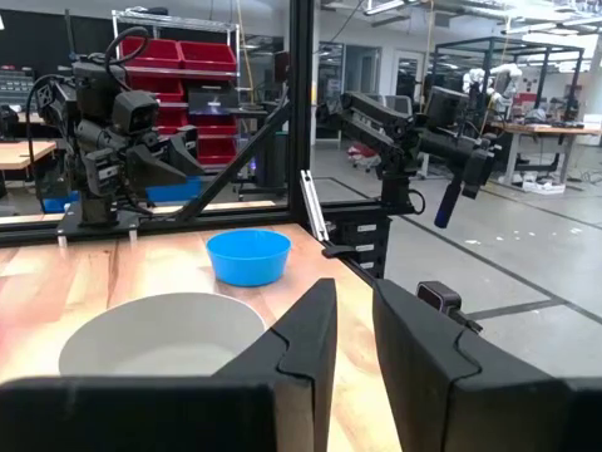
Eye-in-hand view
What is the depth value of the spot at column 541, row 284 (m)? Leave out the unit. 2.608
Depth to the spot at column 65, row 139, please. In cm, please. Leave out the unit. 63.5
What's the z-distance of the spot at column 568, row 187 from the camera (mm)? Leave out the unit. 5248
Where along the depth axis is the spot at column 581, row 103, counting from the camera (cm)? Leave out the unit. 528.0
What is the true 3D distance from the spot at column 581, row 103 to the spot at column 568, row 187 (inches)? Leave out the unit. 45.6
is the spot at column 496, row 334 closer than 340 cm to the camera yes
